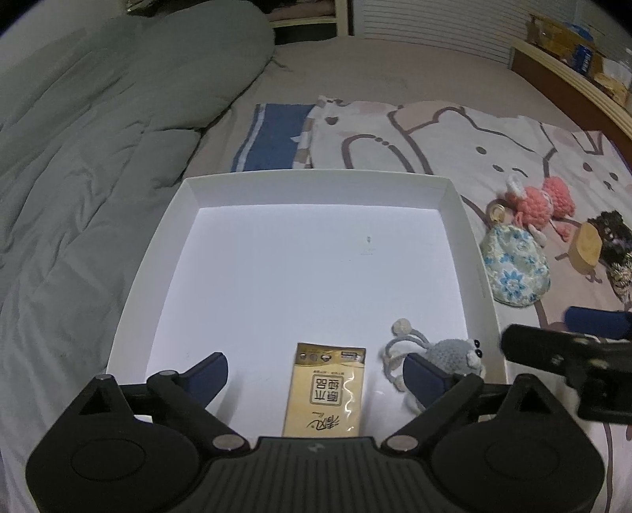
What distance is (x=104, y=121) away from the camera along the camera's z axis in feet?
1.007

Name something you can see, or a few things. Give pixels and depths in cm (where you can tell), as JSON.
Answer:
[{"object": "floral pouch", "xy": [513, 268], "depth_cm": 25.7}, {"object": "pink crochet toy", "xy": [541, 203], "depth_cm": 27.7}, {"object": "grey crochet toy", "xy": [450, 353], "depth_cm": 19.1}, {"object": "gold packet", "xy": [325, 388], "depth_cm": 20.8}, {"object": "white shallow box", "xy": [300, 180], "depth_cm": 31.6}, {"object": "wooden block", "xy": [588, 248]}]

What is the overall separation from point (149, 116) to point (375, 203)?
0.366 metres

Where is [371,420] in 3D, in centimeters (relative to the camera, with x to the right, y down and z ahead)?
(4.5, 10.5, 21.7)

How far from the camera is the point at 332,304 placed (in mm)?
272

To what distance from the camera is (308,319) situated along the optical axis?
0.874 ft

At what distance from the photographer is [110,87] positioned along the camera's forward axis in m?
0.414

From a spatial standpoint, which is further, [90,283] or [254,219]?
[254,219]

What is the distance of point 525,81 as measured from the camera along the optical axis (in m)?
0.615

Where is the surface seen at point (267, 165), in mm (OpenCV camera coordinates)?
(-70, -177, 395)

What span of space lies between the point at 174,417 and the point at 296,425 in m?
0.141

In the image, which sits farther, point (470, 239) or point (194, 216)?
point (194, 216)

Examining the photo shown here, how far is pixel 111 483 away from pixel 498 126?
2.162 feet

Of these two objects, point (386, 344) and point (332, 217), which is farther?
point (332, 217)

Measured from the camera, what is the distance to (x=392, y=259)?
0.294 meters

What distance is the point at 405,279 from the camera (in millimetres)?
281

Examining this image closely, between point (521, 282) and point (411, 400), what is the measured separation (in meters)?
0.170

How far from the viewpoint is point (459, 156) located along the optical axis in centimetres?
37.8
